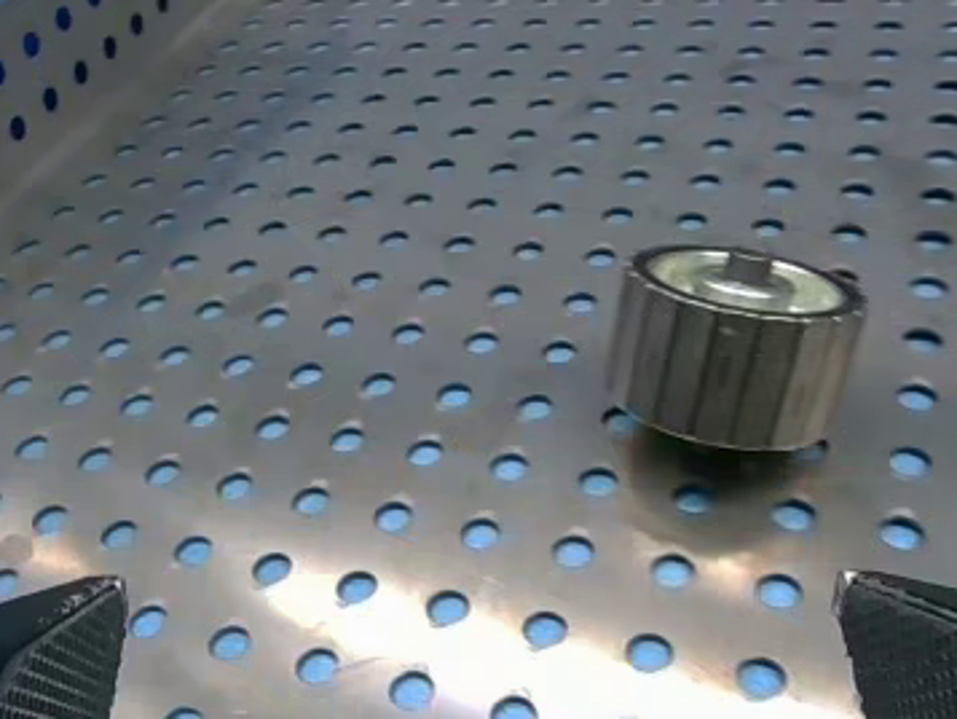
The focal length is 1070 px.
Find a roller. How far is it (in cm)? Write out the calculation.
Position in the image: (741, 342)
Edge pixels: (618, 315), (847, 382)
Apparent span = sqrt((847 - 618)^2 + (382 - 315)^2) = 239 px
Physical span ≈ 3.8 cm
Depth = focal length * physical span / apparent span = 1070 * 3.8 / 239 = 17.0 cm
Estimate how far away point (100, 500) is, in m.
0.211
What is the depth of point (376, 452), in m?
0.208
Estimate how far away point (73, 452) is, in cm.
22.3
